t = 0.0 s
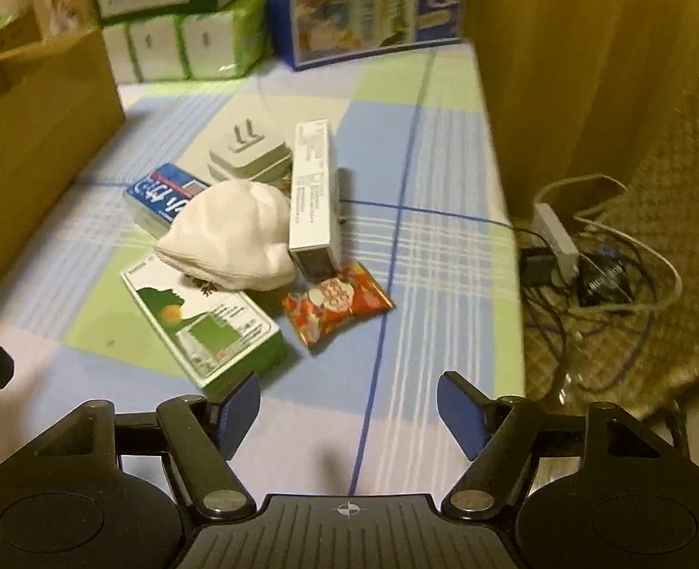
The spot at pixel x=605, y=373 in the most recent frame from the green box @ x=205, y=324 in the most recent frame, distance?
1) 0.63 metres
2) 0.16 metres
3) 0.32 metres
1) 0.63 metres
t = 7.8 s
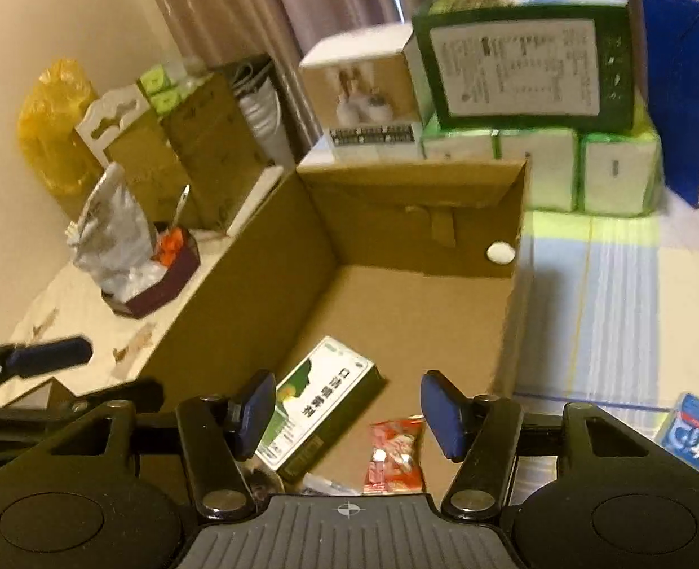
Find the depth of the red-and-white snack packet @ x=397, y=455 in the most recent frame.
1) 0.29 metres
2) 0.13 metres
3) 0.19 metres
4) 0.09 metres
1) 0.29 metres
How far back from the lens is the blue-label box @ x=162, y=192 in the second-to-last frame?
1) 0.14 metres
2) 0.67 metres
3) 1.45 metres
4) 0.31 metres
4) 0.31 metres
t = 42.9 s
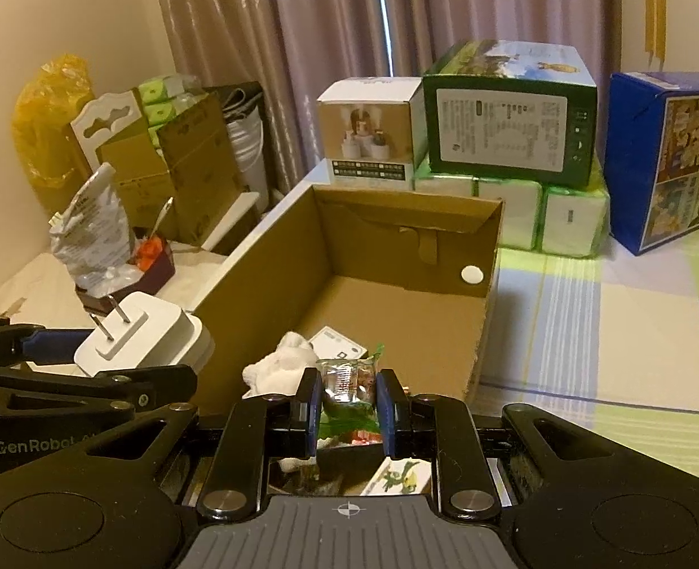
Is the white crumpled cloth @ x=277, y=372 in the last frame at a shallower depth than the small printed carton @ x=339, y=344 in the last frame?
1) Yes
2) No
1) Yes
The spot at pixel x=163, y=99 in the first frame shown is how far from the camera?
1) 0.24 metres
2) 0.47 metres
2) 0.47 metres
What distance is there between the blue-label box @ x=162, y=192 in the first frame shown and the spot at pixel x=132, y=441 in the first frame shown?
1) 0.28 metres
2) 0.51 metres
1) 0.28 metres
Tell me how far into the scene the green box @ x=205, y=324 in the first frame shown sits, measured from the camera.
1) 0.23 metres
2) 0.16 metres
1) 0.23 metres
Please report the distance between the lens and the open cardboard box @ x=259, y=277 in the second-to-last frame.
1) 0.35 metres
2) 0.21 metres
1) 0.35 metres
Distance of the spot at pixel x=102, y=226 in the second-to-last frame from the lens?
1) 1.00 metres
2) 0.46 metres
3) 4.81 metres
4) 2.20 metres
1) 1.00 metres
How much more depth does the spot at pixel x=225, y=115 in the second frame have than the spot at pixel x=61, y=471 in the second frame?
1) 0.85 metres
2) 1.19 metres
2) 1.19 metres
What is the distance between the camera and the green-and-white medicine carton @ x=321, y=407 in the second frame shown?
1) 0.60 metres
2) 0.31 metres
2) 0.31 metres
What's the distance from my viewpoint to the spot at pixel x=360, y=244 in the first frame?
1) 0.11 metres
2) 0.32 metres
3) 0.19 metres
2) 0.32 metres
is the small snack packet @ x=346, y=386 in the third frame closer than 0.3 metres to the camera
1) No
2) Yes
2) Yes
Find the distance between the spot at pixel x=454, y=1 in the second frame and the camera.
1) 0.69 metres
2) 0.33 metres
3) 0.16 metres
2) 0.33 metres
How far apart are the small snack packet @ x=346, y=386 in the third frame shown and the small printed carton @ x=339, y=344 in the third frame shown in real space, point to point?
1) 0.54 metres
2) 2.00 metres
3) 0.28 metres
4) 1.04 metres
3) 0.28 metres
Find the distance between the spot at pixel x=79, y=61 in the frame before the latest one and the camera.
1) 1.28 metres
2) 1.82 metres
1) 1.28 metres
